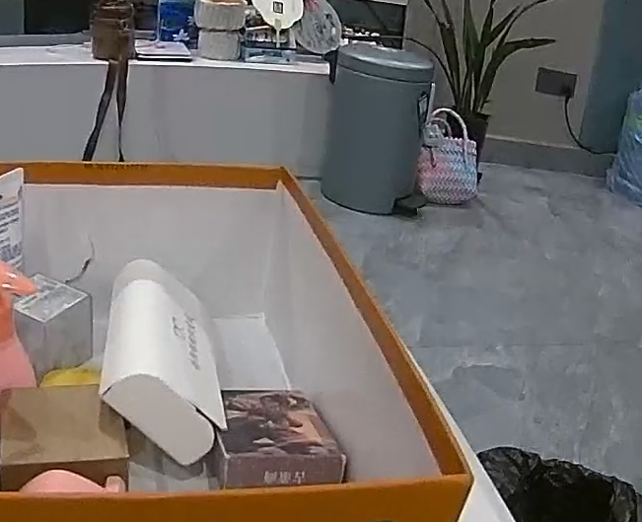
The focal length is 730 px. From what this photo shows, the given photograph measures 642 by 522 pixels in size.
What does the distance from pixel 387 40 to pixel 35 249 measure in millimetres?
1911

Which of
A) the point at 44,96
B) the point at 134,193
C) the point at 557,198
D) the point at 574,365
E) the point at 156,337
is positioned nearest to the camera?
the point at 156,337

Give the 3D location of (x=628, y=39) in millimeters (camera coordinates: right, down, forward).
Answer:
(1121, -784, 2379)

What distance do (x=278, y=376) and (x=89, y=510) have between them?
25.3cm

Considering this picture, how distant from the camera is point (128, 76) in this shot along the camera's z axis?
181.3cm

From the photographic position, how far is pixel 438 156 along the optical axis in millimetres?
2019

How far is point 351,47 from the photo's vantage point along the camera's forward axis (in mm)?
1897

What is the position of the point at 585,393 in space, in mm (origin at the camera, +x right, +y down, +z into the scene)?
(527, 237, 1367)

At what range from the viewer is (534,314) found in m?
1.615

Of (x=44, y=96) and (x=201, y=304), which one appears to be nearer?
(x=201, y=304)

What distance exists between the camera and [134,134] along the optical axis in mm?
1882

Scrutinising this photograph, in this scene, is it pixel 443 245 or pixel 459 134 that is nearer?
pixel 443 245

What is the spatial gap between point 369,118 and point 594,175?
1214 millimetres

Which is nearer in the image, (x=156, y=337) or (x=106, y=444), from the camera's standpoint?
(x=106, y=444)

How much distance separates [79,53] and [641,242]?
5.675 feet

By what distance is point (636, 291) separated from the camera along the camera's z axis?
184.2cm

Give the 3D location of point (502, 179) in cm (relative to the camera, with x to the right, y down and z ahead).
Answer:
(60.8, -27.5, 239.1)

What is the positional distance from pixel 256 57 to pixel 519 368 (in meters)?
1.100

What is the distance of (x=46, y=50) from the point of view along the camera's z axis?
185.0 centimetres

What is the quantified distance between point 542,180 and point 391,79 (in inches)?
35.70

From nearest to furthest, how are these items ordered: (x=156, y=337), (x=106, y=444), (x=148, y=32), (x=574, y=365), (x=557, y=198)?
(x=106, y=444), (x=156, y=337), (x=574, y=365), (x=148, y=32), (x=557, y=198)

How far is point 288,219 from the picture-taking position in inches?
18.65

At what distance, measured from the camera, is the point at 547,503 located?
699 millimetres
